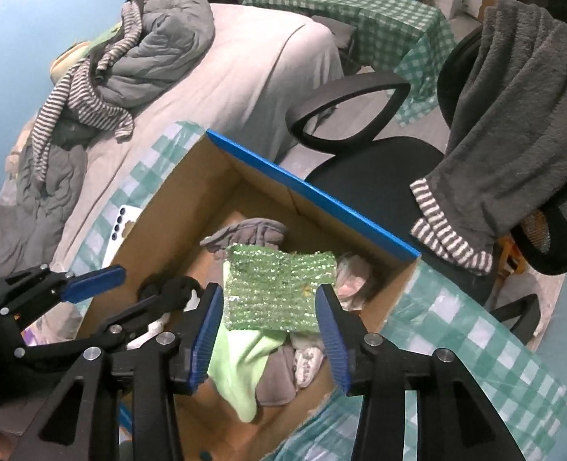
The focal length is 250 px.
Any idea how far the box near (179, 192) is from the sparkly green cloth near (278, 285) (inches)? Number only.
5.5

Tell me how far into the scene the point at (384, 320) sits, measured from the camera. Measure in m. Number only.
0.153

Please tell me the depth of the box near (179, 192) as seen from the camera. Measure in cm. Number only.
24.9

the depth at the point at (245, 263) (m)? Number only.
0.227

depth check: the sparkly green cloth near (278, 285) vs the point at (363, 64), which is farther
point at (363, 64)

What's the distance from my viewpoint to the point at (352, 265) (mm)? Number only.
234

